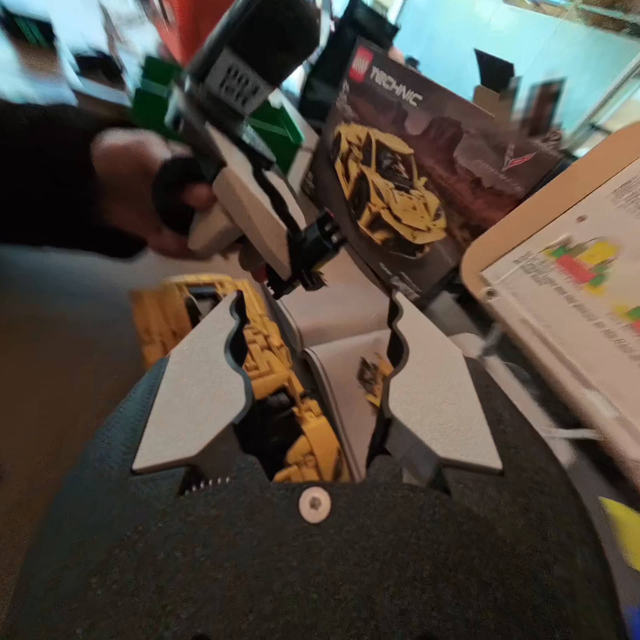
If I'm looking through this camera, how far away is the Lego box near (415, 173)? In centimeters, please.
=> 41.2 cm.
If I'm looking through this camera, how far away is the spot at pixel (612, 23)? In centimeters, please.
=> 270.7 cm.
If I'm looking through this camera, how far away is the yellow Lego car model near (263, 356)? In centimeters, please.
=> 22.3 cm.
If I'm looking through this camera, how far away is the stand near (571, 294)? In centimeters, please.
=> 27.6 cm.
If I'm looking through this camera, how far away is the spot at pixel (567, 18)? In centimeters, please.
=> 291.4 cm.
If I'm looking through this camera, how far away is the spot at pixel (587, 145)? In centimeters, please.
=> 286.8 cm.
